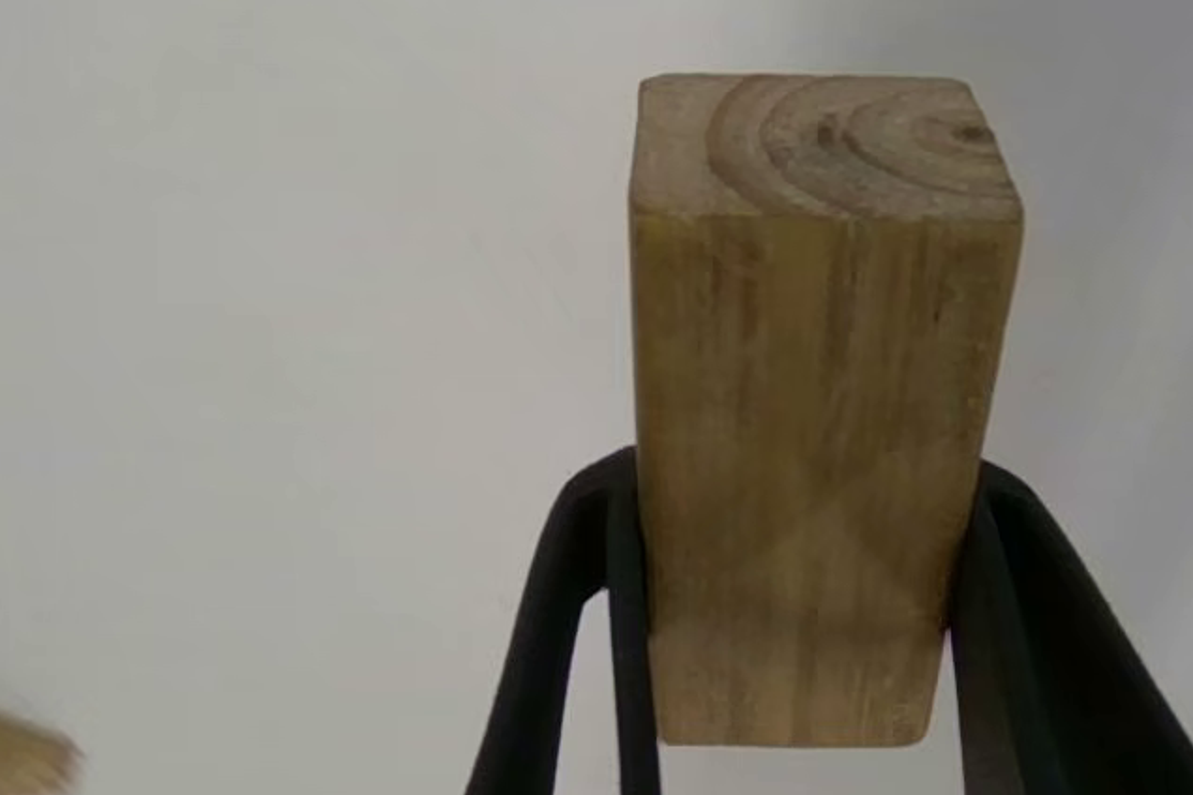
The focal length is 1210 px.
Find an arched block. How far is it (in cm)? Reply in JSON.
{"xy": [818, 396], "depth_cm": 9.6}
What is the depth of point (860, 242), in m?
0.09
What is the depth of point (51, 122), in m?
0.25
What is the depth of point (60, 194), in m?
0.26
